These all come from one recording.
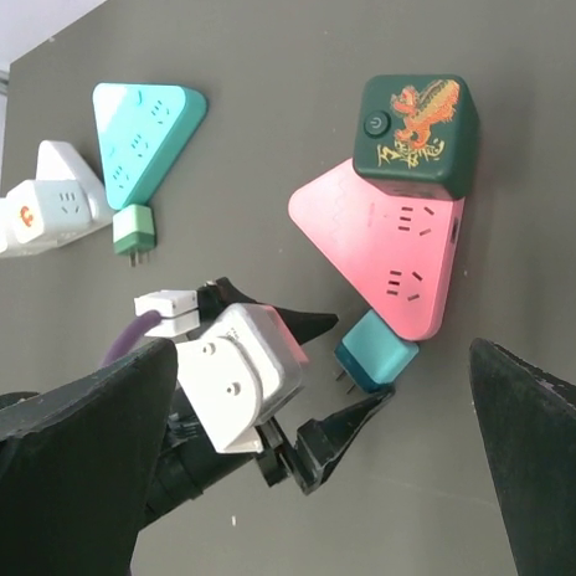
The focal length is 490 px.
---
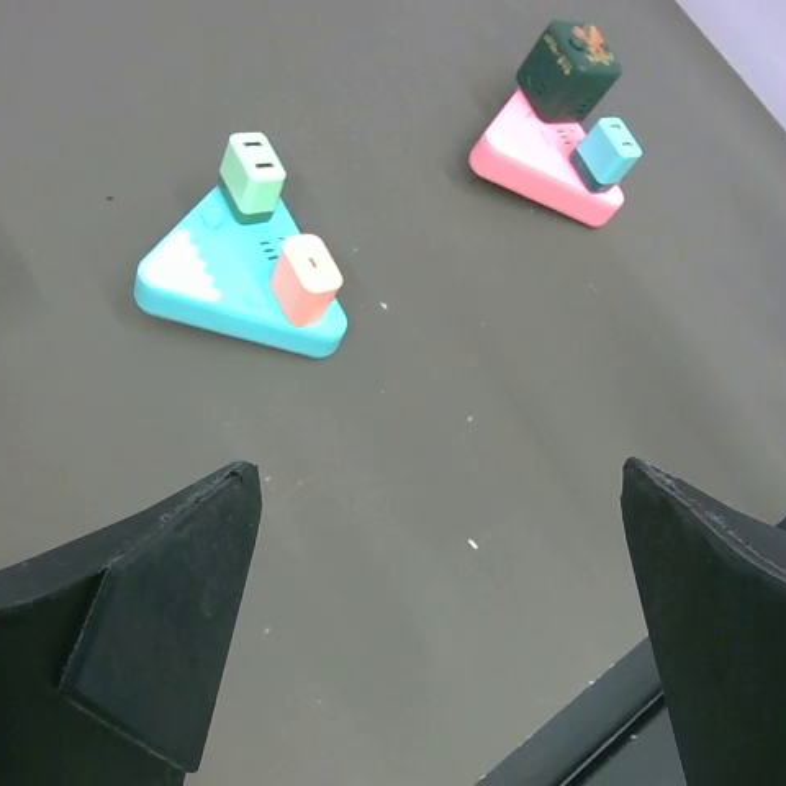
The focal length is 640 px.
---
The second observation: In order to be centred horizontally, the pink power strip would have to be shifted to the left.
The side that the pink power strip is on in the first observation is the right.
